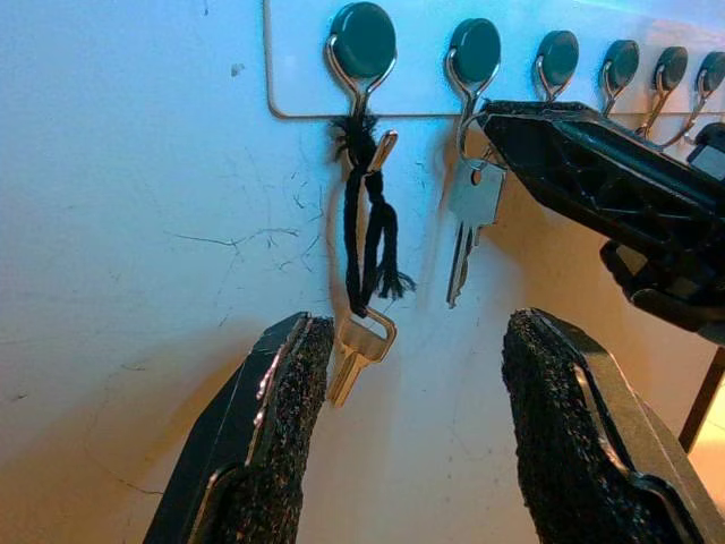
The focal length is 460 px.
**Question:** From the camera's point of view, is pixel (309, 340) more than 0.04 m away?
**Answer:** Yes.

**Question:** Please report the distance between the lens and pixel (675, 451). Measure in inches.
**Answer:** 2.5 in.

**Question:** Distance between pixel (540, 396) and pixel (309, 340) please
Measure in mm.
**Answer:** 44 mm.

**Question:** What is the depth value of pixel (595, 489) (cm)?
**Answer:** 6.1 cm.

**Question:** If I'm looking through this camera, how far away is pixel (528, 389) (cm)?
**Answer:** 8.3 cm.

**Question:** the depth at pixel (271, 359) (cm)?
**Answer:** 8.3 cm.

